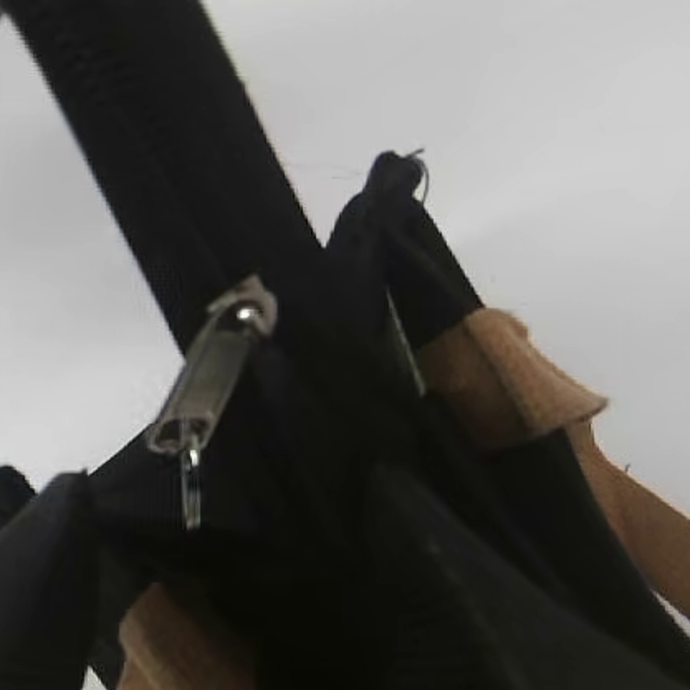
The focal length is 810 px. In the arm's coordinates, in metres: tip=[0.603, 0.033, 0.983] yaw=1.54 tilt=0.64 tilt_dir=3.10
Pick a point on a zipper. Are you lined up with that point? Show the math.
Zipper: pixel (153, 149)
Where the gripper would land if lowered vertically: (230, 537)
Offset right in the picture ≈ -0.009 m
Offset up in the picture ≈ 0.047 m
Picture right, in the arm's axes = (cos(yaw), sin(yaw)) = (cos(1.54), sin(1.54)) = (0.031, 1.000)
Picture up, in the arm's axes = (-sin(yaw), cos(yaw)) = (-1.000, 0.031)
Move = offset right · picture right + offset up · picture up = -0.009 · (0.031, 1.000) + 0.047 · (-1.000, 0.031) = (-0.047, -0.008) m
Goal = tip + move = (0.603, 0.033) + (-0.047, -0.008) = (0.556, 0.025) m
Length of the move = √((-0.047)² + (-0.008)²) = 0.048 m
Lined up (within 0.02 m)? 0.048 ≥ 0.02, so no
